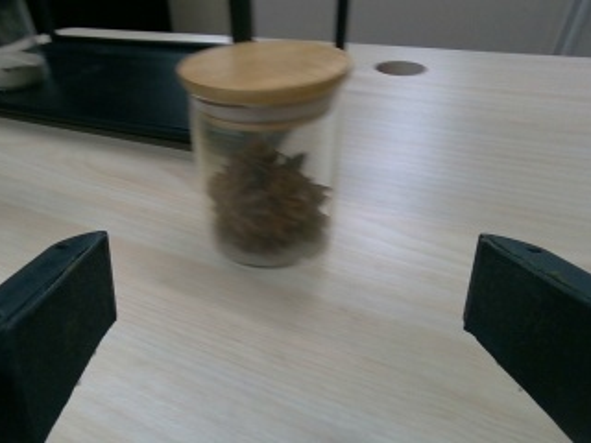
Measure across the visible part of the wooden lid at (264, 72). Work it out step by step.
Physical size ~ 6.4 cm
Edge pixels: (178, 72), (348, 72)
Apparent size = 348 - 178 = 170 px
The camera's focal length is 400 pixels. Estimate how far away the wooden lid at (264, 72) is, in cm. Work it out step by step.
Distance = focal length * physical size / apparent size = 400 * 6.4 / 170 = 15.1 cm
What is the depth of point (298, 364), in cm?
14.8
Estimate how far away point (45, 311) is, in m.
0.066
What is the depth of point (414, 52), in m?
0.445
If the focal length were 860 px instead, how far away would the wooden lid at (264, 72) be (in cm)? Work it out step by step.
Distance = focal length * physical size / apparent size = 860 * 6.4 / 170 = 32.4 cm
